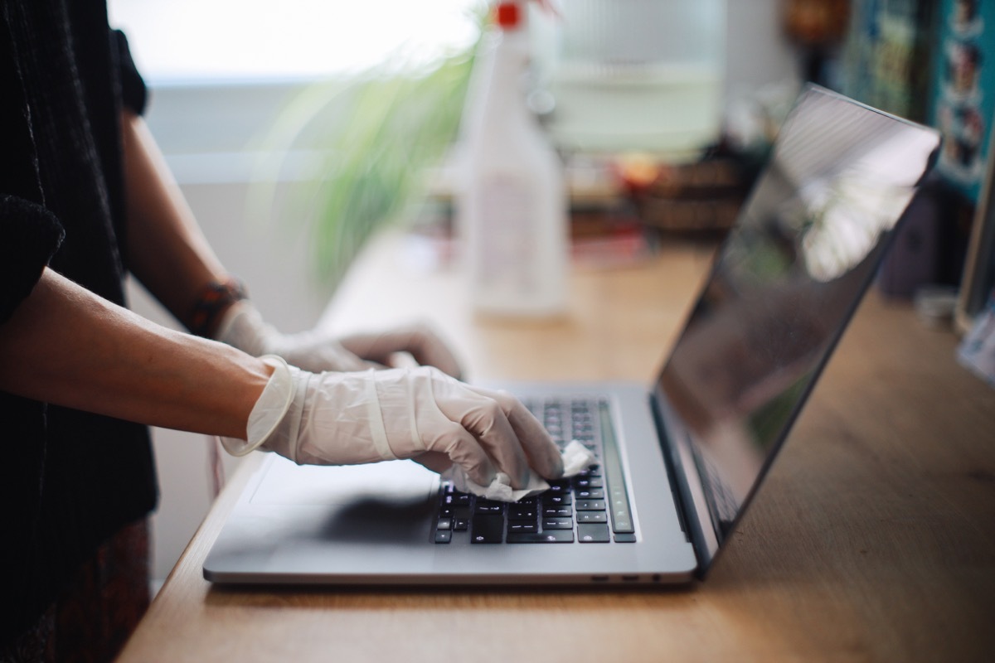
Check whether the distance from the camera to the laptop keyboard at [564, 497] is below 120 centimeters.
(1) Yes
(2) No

1

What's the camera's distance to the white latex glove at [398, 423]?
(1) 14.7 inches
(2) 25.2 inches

2

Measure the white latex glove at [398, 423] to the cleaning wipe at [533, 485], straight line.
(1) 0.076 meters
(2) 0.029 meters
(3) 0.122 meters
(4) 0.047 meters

1

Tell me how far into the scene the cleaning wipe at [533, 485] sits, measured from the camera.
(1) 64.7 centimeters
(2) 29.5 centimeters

1

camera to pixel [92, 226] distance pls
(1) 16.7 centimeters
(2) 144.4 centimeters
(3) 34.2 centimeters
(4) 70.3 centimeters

4

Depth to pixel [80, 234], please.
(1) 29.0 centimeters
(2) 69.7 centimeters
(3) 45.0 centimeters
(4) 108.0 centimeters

2

